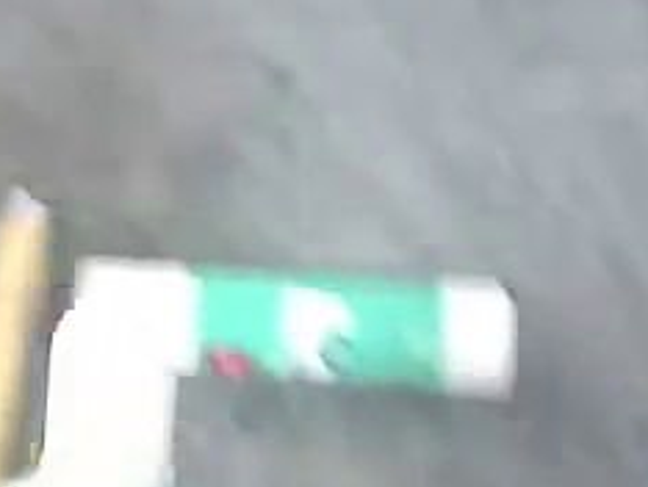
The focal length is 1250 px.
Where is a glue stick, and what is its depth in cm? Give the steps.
Position in the image: (358, 330)
Opposite edges: (293, 378), (298, 273)
Size in the image = sqrt((298 - 293)**2 + (378 - 273)**2) = 105 px
Physical size ~ 2.1 cm
Distance from the camera = focal length * physical size / size in the image = 1250 * 2.1 / 105 = 25.0 cm
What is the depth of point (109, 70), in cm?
27.0
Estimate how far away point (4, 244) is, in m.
0.255
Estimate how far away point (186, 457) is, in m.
0.249
